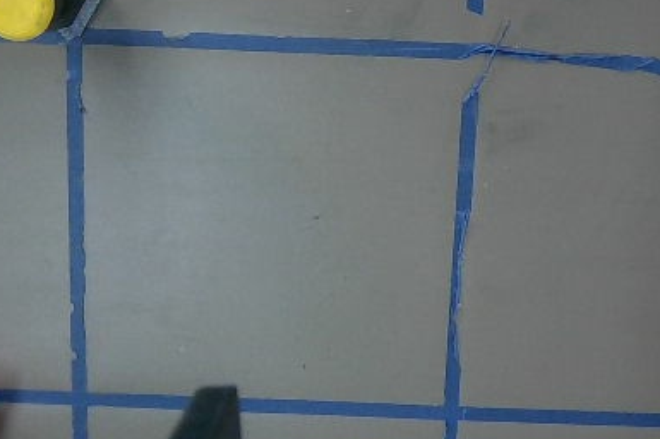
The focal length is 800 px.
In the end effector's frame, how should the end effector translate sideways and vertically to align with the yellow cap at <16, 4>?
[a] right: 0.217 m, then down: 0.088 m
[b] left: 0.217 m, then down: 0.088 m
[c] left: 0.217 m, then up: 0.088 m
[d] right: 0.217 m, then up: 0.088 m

c

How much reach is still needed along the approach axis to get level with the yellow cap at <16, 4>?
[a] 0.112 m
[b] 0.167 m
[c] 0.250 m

c

